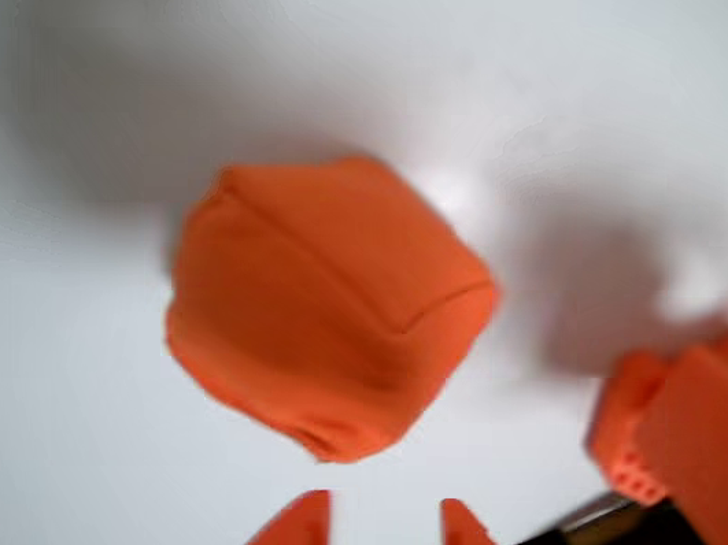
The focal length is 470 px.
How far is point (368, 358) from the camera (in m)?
0.096
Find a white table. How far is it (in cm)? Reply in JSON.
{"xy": [87, 489], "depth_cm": 18.6}
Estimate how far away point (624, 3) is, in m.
0.128
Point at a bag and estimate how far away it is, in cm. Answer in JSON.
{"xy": [328, 303], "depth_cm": 9.5}
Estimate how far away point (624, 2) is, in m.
0.128
